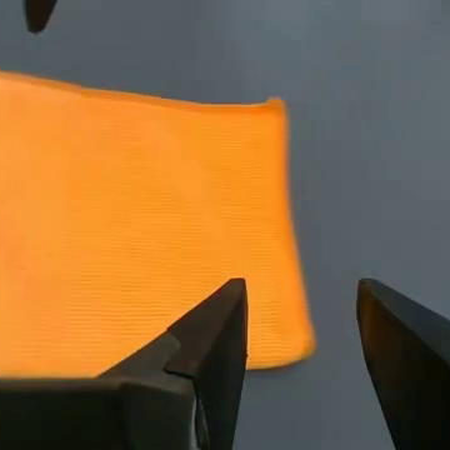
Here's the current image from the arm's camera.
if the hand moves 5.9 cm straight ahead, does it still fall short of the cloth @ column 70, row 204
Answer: yes
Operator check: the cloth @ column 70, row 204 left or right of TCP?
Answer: left
